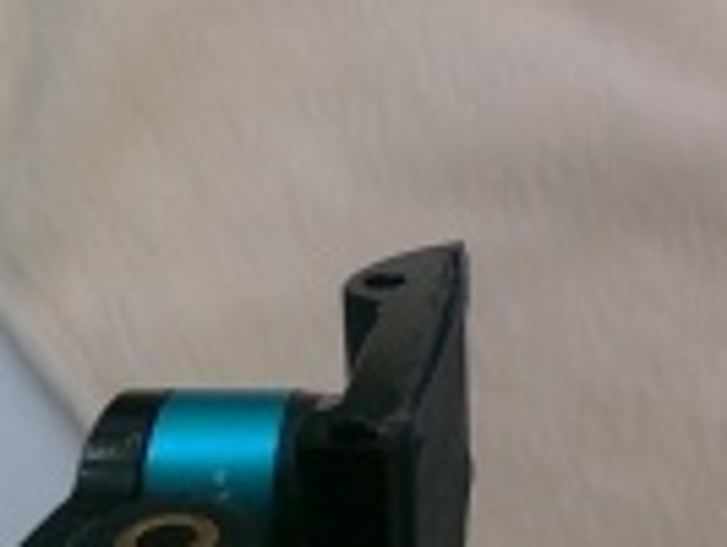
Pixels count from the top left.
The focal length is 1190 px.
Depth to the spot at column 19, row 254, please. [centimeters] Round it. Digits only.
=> 20
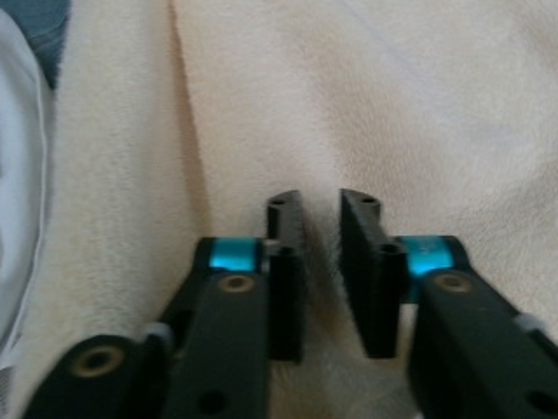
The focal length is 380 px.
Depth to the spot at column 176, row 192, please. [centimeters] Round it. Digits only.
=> 13
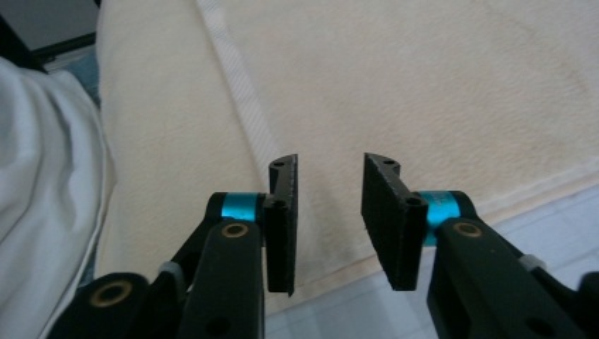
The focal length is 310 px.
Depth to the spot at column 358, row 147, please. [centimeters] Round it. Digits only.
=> 17
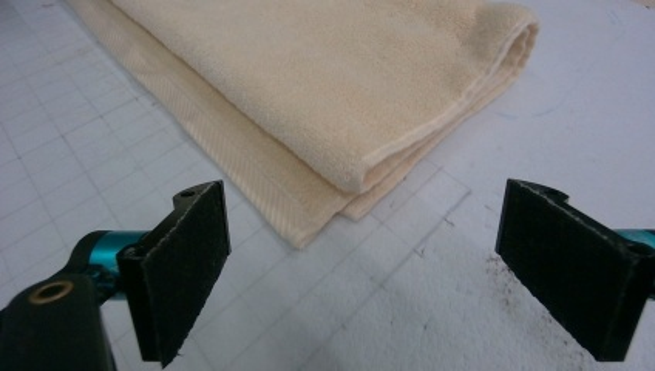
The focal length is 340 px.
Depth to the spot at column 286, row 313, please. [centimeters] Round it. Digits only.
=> 14
